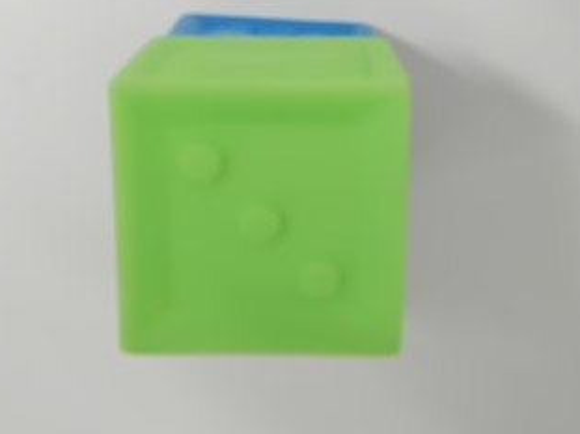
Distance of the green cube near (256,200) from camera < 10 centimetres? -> No
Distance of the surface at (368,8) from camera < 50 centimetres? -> Yes
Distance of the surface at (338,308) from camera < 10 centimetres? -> No
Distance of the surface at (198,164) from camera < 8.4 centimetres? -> No
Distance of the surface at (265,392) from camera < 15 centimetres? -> No
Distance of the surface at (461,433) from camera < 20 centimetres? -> No
